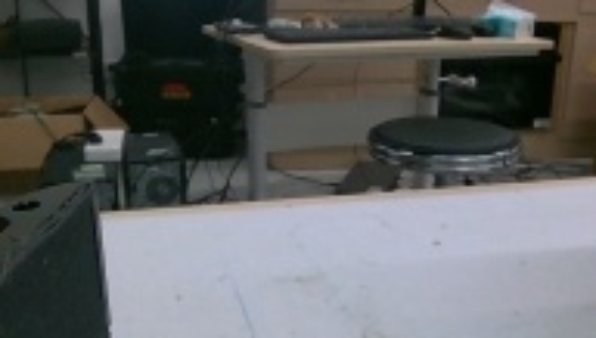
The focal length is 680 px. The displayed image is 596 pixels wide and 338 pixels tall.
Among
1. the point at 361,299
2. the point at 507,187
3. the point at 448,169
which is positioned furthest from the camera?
the point at 448,169

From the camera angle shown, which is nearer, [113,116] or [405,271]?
[405,271]

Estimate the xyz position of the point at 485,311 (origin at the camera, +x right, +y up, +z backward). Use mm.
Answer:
(103, -79, -368)

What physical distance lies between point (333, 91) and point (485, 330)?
230.6 centimetres

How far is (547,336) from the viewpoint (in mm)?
344

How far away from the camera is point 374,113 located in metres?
2.04

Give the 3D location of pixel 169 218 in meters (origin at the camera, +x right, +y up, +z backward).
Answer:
(-0.096, -0.037, -0.506)

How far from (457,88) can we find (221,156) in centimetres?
108.0

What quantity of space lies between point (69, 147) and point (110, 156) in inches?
6.08

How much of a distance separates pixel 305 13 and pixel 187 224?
7.510 feet

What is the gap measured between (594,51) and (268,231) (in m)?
2.84

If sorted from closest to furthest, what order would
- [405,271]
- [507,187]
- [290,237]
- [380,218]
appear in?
[405,271]
[290,237]
[380,218]
[507,187]

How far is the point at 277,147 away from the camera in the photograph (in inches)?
78.82

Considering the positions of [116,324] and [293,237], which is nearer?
[116,324]

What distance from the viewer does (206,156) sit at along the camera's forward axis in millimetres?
2963

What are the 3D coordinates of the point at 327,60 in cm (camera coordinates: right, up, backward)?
(6.8, 25.0, -156.5)

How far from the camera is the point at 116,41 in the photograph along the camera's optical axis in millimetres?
3166

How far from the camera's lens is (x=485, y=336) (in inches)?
13.55

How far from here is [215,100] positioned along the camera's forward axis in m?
2.89

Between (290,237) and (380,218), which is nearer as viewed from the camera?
(290,237)

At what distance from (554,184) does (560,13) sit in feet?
8.35

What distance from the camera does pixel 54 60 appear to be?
10.339 feet

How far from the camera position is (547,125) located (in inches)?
118.90
